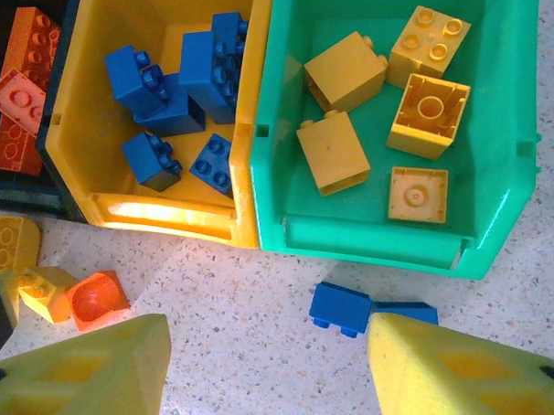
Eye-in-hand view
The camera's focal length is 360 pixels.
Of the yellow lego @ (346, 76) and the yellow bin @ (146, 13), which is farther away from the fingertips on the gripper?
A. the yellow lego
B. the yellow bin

B

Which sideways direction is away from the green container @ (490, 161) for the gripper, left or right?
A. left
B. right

A

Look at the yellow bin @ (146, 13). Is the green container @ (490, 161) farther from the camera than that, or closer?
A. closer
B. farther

A

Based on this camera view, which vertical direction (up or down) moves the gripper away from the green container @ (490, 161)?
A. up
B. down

B

